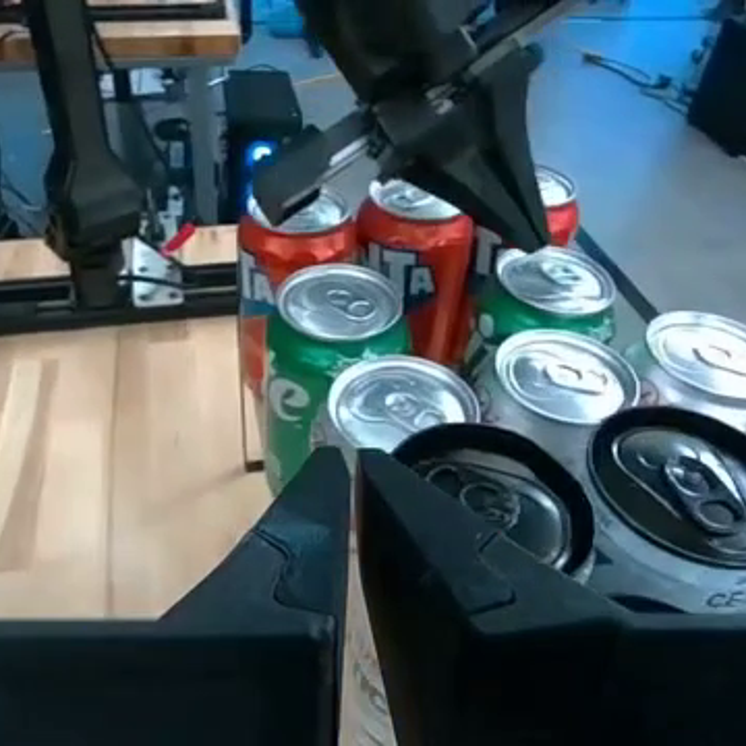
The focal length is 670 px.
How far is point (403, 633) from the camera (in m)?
0.078
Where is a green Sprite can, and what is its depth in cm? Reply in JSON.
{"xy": [548, 291], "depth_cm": 29.7}
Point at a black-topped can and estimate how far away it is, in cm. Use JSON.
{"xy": [701, 514], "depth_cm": 16.8}
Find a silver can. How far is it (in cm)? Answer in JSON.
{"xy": [709, 365], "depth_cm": 26.6}
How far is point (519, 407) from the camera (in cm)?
24.8
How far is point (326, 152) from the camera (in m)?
0.273
